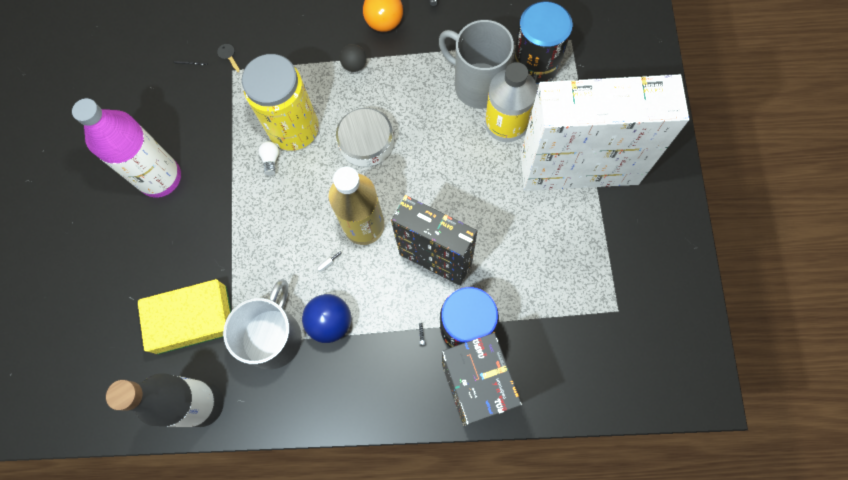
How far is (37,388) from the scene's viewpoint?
2.927 ft

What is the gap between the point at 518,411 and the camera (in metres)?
0.863

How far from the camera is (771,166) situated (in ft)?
5.219

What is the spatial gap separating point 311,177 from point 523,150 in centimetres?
32.0

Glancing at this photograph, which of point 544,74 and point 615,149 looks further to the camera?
point 544,74

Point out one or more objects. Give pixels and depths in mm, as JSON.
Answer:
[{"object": "bottle", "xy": [510, 103], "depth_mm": 875}, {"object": "mug", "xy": [263, 331], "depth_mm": 900}]

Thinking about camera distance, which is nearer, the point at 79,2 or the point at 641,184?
the point at 641,184

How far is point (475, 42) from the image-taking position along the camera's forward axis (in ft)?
3.140

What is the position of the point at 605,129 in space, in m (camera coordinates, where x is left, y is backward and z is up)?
(-0.217, -0.768, 0.132)

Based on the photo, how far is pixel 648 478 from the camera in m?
1.392

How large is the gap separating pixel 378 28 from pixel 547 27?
0.271 m

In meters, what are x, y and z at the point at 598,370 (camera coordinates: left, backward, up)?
(-0.239, -0.876, -0.178)

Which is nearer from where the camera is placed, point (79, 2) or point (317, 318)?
point (317, 318)

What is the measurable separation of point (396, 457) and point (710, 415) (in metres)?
0.760

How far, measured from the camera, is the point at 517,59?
0.974 metres

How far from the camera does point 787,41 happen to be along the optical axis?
1691 millimetres

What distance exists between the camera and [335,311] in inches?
33.32

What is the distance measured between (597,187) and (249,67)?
0.523 metres
